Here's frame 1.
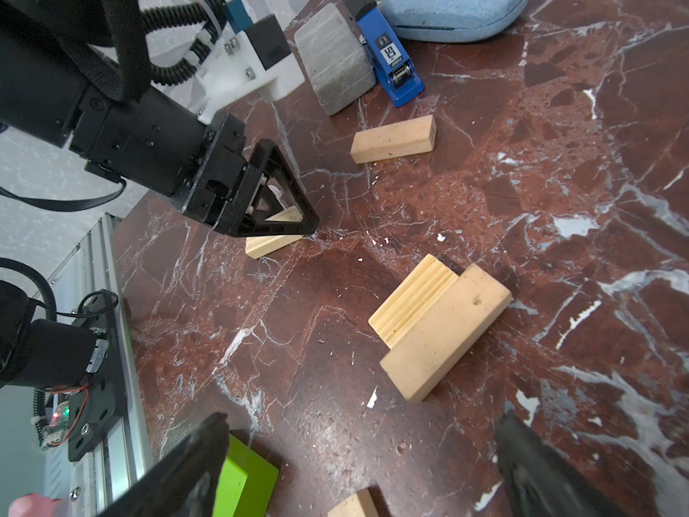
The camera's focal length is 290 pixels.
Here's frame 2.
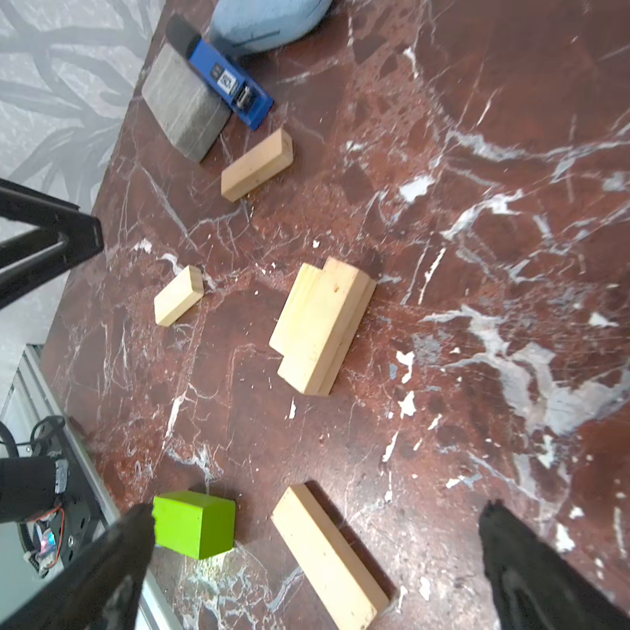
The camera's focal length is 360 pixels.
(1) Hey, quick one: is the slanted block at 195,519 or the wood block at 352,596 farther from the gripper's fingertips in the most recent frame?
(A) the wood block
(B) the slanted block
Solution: B
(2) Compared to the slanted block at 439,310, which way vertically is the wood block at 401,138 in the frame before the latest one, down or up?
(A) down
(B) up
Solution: B
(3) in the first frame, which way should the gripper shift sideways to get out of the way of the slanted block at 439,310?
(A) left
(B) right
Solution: A
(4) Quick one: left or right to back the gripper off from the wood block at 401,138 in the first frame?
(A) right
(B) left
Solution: B
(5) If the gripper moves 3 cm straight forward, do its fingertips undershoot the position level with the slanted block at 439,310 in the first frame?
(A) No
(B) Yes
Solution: B
